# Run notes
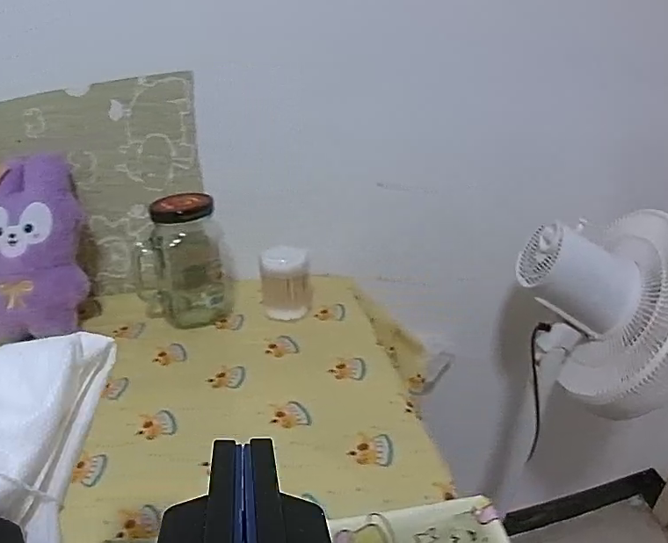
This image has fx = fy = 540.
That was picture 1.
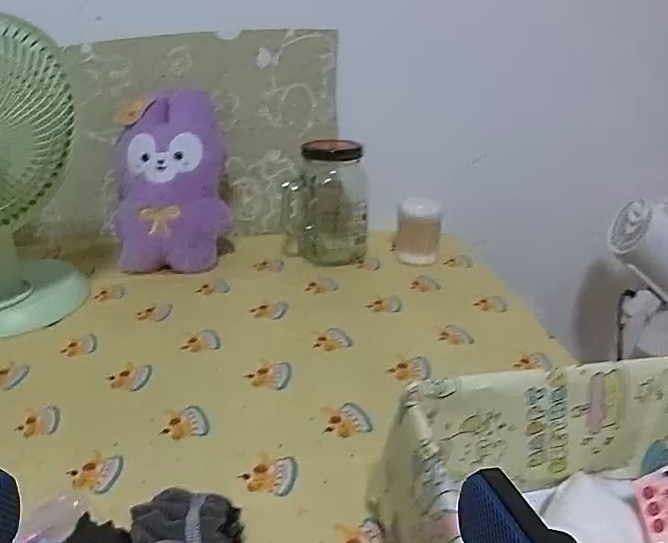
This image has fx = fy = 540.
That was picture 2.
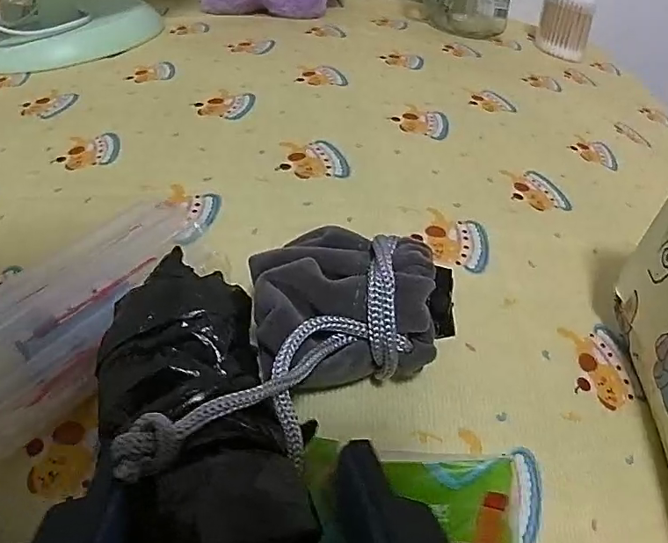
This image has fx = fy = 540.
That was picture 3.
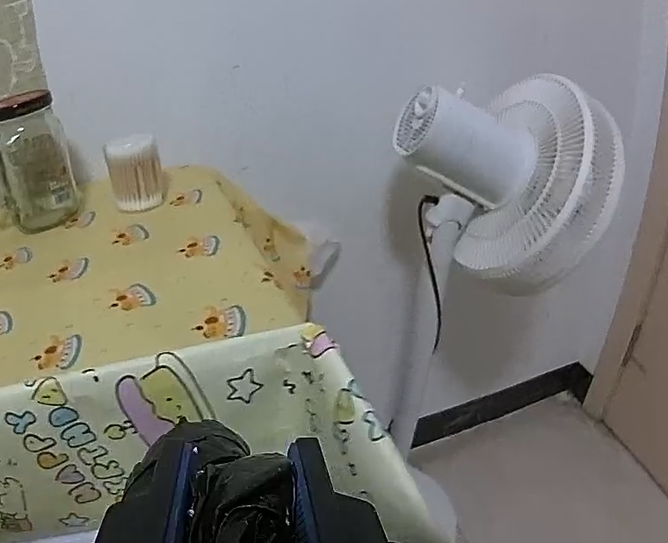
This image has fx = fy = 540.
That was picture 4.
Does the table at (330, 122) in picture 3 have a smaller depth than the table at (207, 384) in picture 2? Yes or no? yes
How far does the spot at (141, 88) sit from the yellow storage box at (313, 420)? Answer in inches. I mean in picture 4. 20.5 in
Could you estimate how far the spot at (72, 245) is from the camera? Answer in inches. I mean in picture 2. 26.5 in
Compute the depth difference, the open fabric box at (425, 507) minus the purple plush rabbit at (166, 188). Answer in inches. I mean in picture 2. -15.1 in
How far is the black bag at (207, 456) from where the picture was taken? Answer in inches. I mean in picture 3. 3.9 in
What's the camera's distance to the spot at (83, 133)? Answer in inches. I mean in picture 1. 23.3 in
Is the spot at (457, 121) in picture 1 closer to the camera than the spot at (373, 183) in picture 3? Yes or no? no
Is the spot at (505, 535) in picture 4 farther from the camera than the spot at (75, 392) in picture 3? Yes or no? yes
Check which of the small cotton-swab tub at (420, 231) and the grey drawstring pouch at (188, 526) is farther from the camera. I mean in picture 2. the small cotton-swab tub
